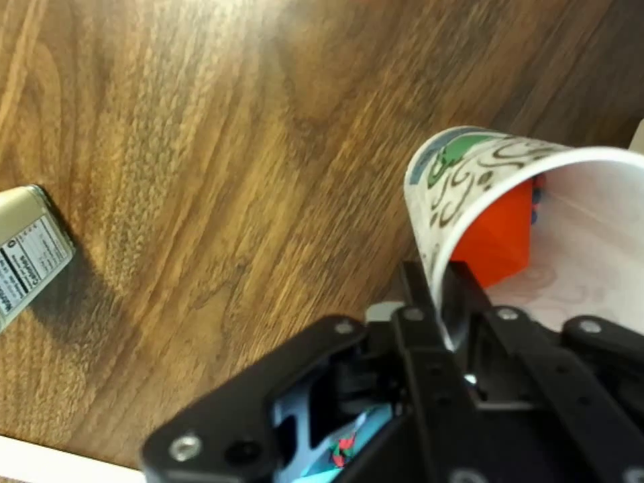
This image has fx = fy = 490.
Which one is more distant from the lens: the spot at pixel 341,405 or the cup seen at 473,172?
Looks like the cup seen at 473,172.
Which one is more distant from the lens: the spot at pixel 0,337 or the spot at pixel 429,462?
Looks like the spot at pixel 0,337.
Which one is more distant from the lens: the spot at pixel 300,352 or the spot at pixel 598,124?
Looks like the spot at pixel 598,124.
Which one is more distant from the lens: the spot at pixel 422,411 or the spot at pixel 159,315?
Looks like the spot at pixel 159,315.
Distance of the cup seen at 473,172 relative to the spot at pixel 300,352 (mm)?
Close to 92 millimeters.
I'd like to know the distance between the spot at pixel 0,337 and the spot at pixel 598,124. Answer in mm.
Approximately 342 millimeters.
How long would a straight line from the spot at pixel 341,405 to the spot at pixel 429,462 be (mm)?
It's about 53 millimeters.
